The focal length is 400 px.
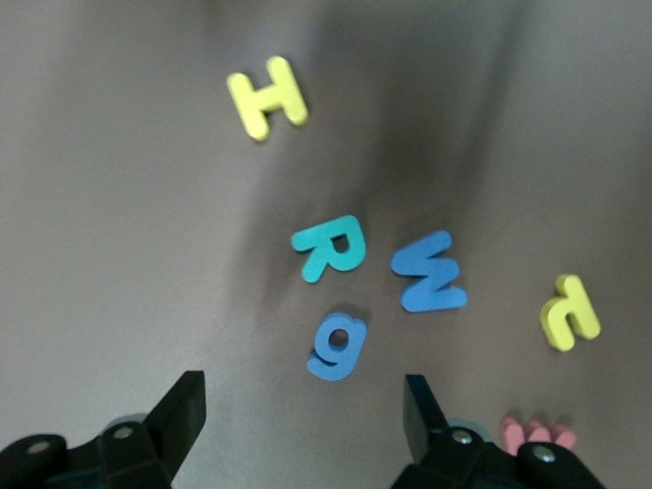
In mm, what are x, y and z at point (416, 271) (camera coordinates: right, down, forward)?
(43, 11, 195)

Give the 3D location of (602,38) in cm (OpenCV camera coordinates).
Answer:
(13.5, -10.4, 19.4)

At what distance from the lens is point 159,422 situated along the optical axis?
4.60 inches

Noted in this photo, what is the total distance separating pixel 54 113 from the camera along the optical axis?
0.636ft

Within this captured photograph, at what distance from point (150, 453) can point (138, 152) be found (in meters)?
0.149

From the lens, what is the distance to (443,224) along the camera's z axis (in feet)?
0.656

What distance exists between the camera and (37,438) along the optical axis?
4.00 inches

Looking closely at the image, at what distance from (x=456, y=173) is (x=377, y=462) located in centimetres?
15.6

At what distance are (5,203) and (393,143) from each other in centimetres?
19.7

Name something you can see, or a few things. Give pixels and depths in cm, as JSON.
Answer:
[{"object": "yellow hooked letter", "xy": [569, 314], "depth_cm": 19.9}]

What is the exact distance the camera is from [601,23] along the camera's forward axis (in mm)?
194

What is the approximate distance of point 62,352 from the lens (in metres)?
0.202

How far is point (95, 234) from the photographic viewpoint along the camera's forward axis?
19.8 centimetres

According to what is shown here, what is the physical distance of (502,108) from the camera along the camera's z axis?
0.196 m

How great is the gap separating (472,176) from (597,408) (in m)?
0.140
